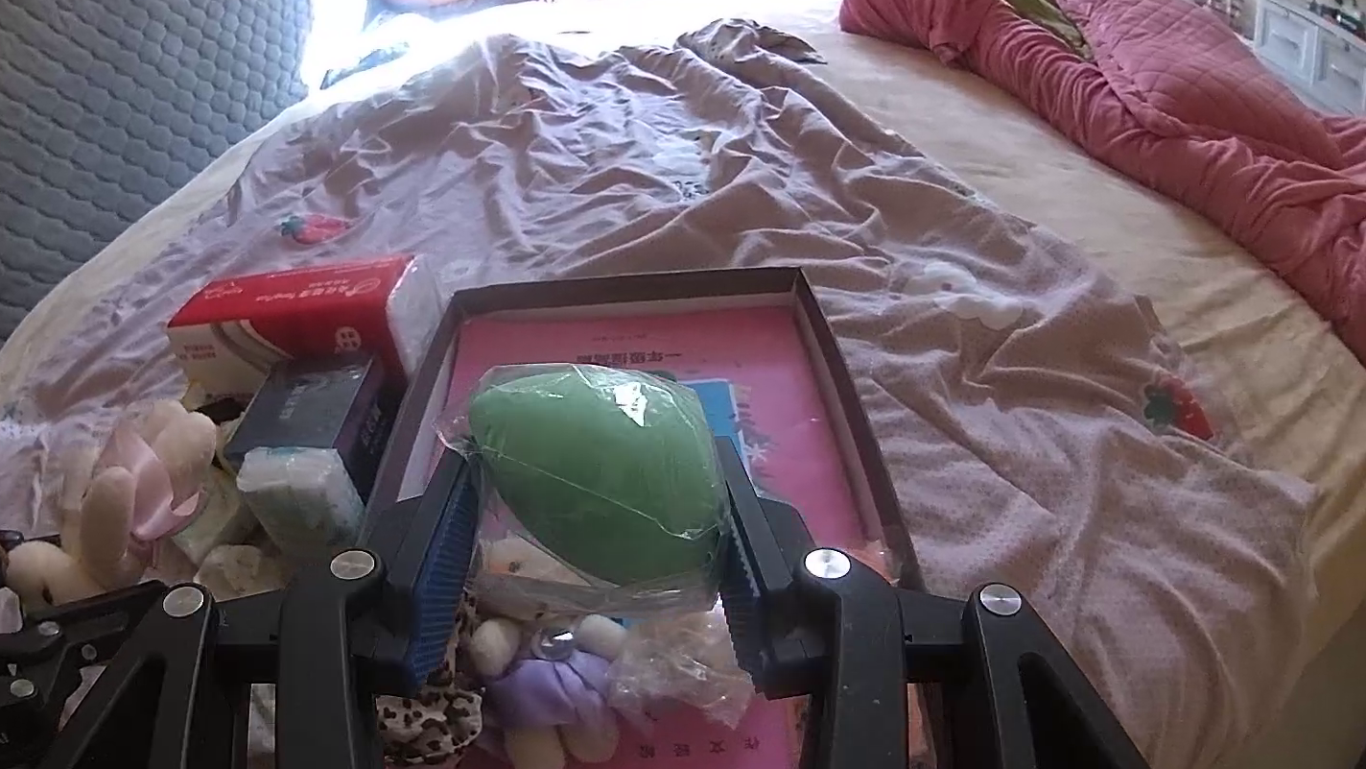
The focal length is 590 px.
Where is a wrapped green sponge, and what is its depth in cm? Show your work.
Location: (599, 471)
Edge pixels: (484, 468), (721, 483)
Span in pixels = sqrt((721 - 484)^2 + (483 - 468)^2) = 237 px
Physical span: about 4.2 cm
Depth = focal length * physical span / span in pixels = 590 * 4.2 / 237 = 10.5 cm
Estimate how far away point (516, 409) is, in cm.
10.6
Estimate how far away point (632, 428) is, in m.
0.10
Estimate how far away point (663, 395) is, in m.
0.11
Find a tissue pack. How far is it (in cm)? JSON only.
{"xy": [301, 495], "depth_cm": 21.8}
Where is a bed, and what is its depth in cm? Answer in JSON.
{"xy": [1040, 409], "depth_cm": 26.3}
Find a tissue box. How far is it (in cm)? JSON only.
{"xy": [292, 313], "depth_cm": 30.3}
